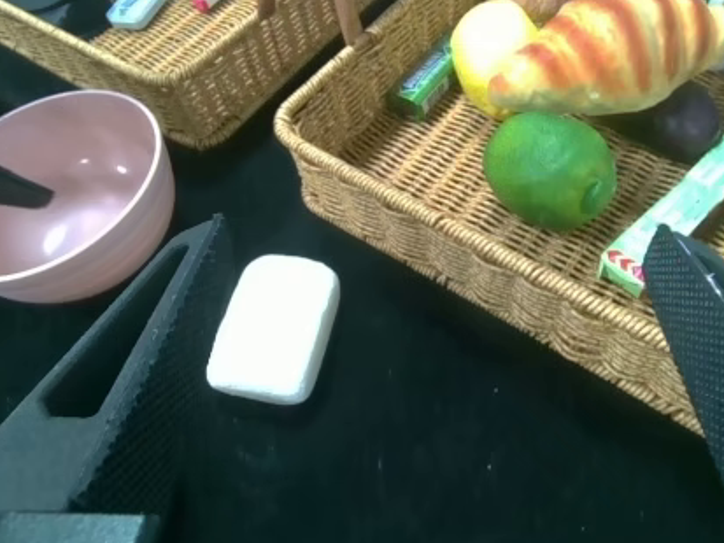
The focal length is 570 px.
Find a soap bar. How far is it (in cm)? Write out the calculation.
Pixel: (272, 333)
Opposite edges: (255, 397), (294, 258)
Size in pixels = sqrt((294 - 255)^2 + (397 - 258)^2) = 144 px
Actual size: about 8.5 cm
Distance from the camera = focal length * actual size / size in pixels = 570 * 8.5 / 144 = 33.6 cm
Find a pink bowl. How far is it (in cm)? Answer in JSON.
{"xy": [4, 246], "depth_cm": 36.7}
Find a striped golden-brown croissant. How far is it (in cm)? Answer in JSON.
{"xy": [623, 44], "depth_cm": 30.4}
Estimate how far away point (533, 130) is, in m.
0.311
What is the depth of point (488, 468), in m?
0.289
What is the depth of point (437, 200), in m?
0.378
